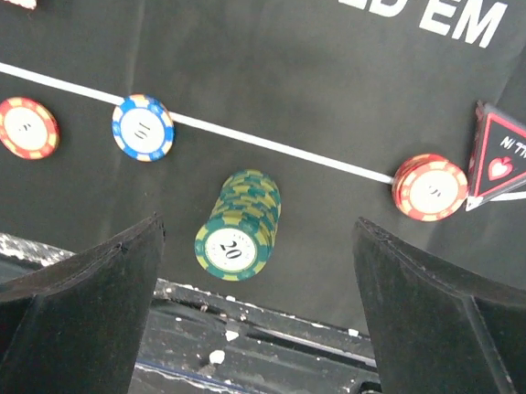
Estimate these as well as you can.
Judging by the camera image, is 'the gripper is not to the right of the blue chip at (x=143, y=128)' false or true?
false

Which gripper side, left or right, should face away from the blue chip at (x=143, y=128) for a sideways push, as the camera sees it?
right

